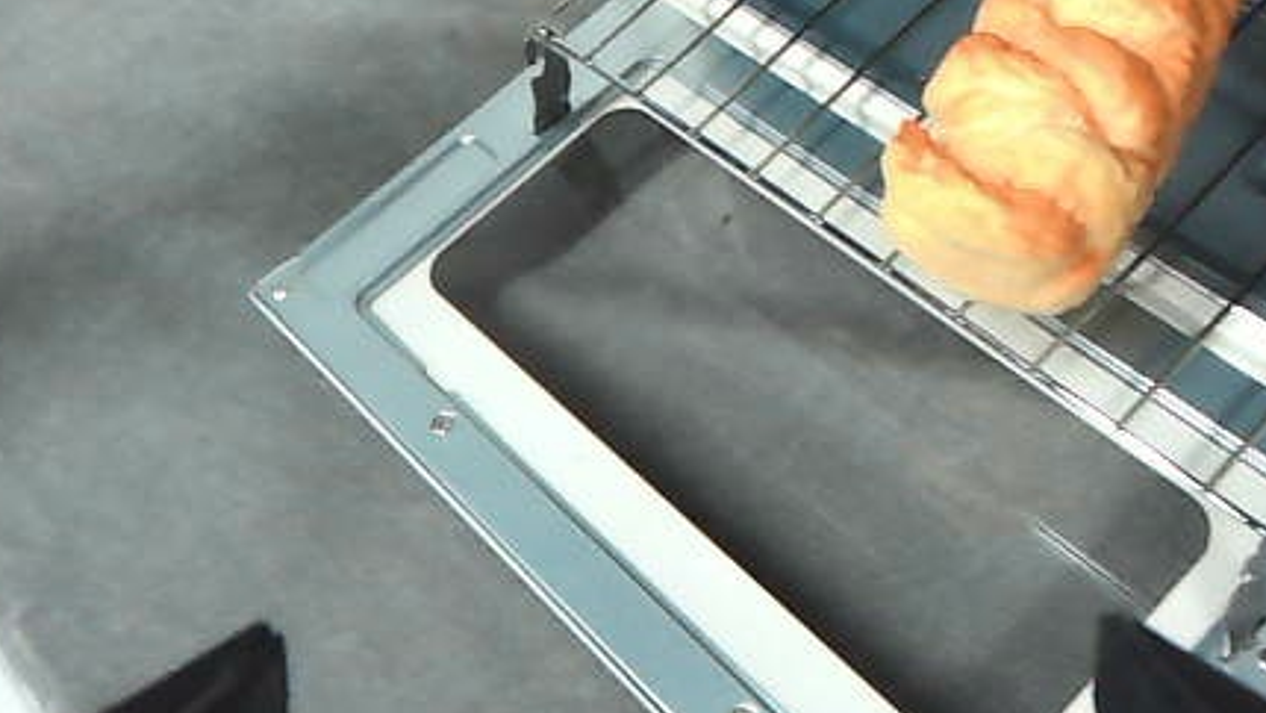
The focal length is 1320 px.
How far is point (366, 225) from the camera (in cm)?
42.4
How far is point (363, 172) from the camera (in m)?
0.489
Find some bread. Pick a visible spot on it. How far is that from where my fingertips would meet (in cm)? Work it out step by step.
Where the fingertips would meet: at (696, 662), depth: about 12.3 cm
Bread: at (1064, 104), depth: about 29.0 cm
Ahead = object depth - fingertip depth = 29.0 - 12.3 = 16.7 cm
Right of the fingertips: about 8.1 cm
Down from the fingertips: about -8.2 cm
Straight-line distance = sqrt(ahead^2 + right^2 + down^2) = sqrt(16.7^2 + 8.1^2 + (-8.2)^2) = 20.3 cm
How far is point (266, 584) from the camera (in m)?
0.406
